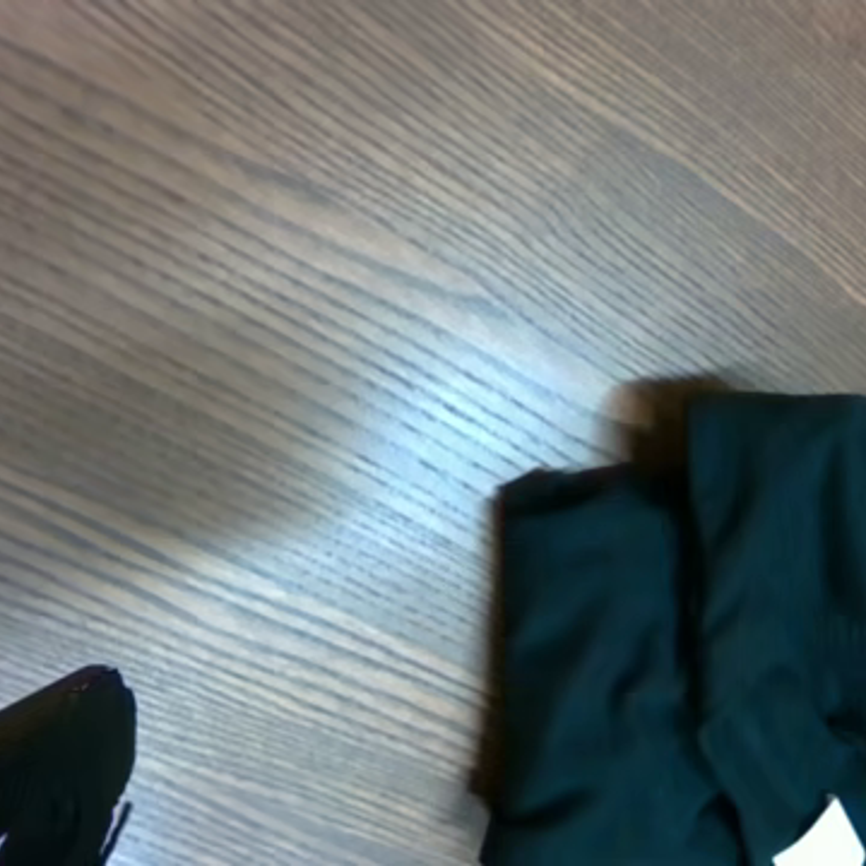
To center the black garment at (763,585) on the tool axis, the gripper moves 9 centimetres to the right and 9 centimetres down.
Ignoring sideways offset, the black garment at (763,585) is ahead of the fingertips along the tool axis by 14 centimetres.
